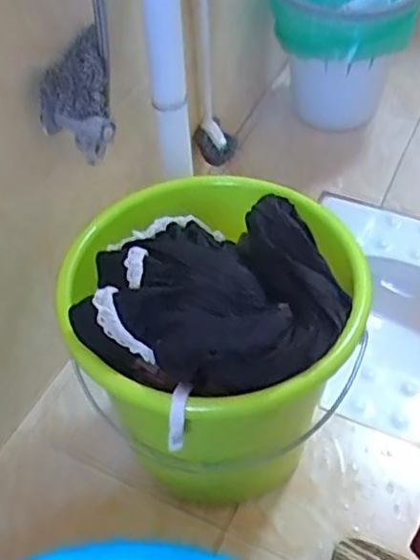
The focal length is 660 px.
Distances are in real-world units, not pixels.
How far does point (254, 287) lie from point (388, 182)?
2.114 feet

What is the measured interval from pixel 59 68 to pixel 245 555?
59.2 centimetres

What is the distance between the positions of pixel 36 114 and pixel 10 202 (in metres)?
0.102

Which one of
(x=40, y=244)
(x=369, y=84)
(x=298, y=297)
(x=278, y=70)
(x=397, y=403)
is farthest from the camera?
(x=278, y=70)

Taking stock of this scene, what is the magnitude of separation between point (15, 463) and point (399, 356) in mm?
566

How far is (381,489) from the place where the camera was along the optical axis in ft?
2.711

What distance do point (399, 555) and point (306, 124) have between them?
86.3 centimetres

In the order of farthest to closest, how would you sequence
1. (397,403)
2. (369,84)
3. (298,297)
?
(369,84), (397,403), (298,297)

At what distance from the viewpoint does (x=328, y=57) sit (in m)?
1.111

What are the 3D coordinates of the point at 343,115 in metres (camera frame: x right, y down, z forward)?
(0.250, -0.309, 1.235)

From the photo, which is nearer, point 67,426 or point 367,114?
point 67,426

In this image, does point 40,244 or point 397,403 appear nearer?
point 40,244

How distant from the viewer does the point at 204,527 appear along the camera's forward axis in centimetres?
80.4

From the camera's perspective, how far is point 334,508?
0.807m

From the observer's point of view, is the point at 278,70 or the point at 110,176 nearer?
the point at 110,176

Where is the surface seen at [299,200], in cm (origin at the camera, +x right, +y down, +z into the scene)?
(9.9, -8.8, 73.1)

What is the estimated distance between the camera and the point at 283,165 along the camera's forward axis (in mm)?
1239

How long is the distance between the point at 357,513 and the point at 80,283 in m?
0.448

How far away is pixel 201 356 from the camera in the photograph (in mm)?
563

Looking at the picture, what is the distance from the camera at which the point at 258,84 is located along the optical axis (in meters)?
1.198

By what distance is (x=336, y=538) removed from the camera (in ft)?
2.590

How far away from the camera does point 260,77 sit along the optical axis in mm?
1198

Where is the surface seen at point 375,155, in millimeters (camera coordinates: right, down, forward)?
(297, -224, 1178)
